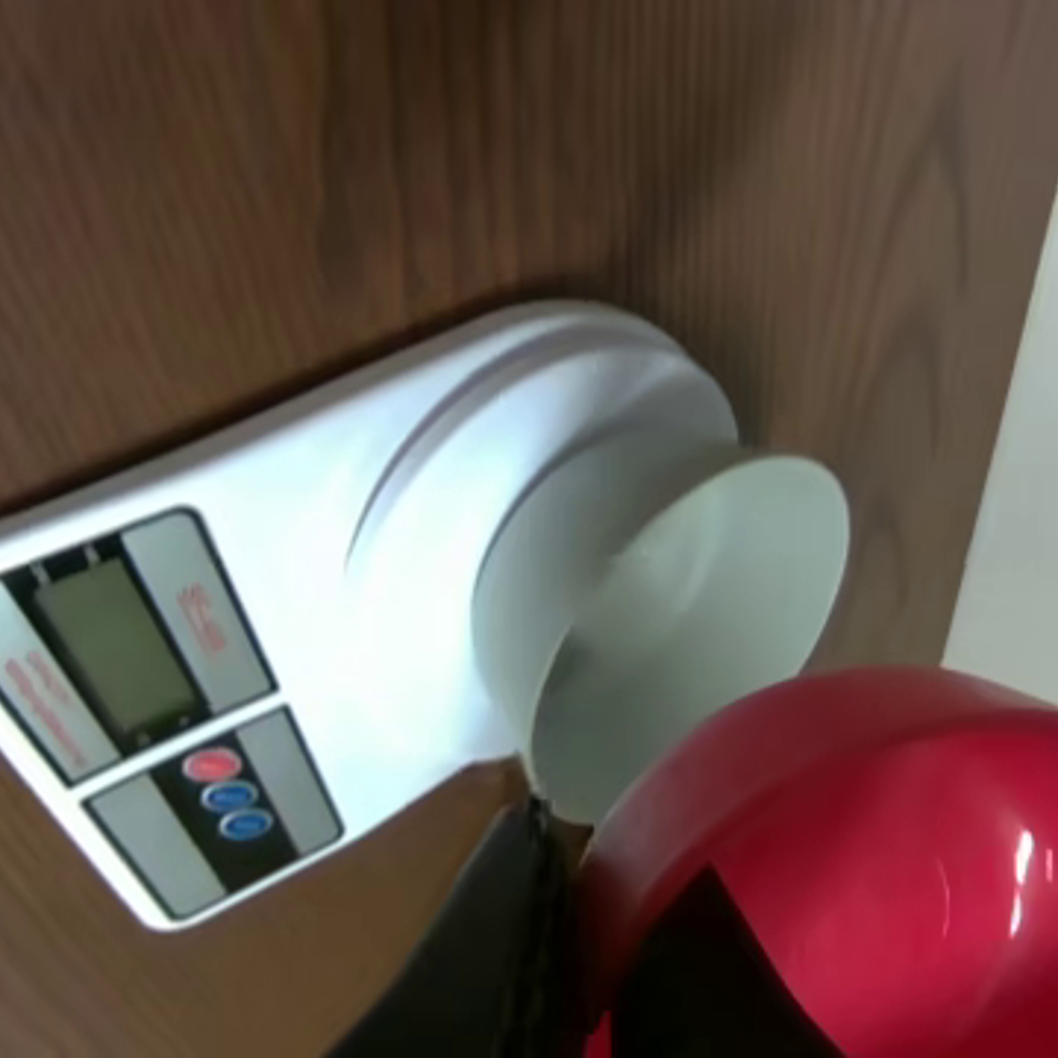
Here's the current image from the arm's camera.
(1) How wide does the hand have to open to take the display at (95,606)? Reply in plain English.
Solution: It measures about 2.0 centimeters.
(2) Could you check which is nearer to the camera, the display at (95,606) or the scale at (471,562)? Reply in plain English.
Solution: The display is in front.
